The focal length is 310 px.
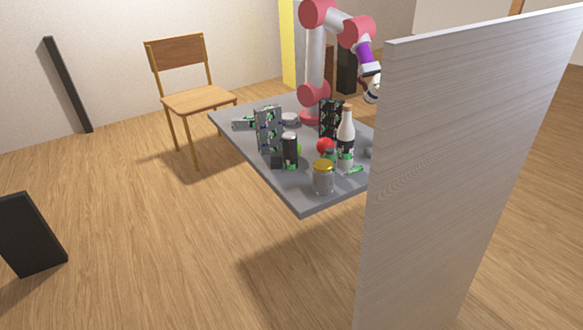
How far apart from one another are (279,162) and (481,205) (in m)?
0.631

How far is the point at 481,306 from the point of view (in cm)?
130.2

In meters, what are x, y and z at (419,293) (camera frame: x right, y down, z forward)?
(0.379, 0.378, 0.909)

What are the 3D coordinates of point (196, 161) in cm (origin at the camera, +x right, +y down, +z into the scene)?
(-68.0, -2.9, 221.8)

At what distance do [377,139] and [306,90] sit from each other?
0.876 metres

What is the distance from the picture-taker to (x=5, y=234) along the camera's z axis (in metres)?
1.404

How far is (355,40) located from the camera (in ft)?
3.745

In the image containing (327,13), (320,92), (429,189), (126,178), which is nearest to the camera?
(429,189)

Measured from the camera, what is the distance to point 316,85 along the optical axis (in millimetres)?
1318

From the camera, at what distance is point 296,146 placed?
3.460 feet

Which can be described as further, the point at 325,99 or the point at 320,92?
the point at 320,92

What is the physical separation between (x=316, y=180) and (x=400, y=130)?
468mm

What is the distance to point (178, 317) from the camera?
4.351 ft

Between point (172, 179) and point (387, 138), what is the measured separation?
1.975 metres

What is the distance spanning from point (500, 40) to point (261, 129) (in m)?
0.776

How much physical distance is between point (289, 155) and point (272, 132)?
154 millimetres

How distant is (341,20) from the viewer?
1.149 meters

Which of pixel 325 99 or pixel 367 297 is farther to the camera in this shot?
pixel 325 99

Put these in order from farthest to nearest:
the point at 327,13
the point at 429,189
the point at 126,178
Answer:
the point at 126,178, the point at 327,13, the point at 429,189

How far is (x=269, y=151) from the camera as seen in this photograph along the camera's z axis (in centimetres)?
120.7

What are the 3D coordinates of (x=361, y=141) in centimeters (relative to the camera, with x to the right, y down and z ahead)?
(28.6, -9.4, 125.2)

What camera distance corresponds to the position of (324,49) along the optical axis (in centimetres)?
124.8
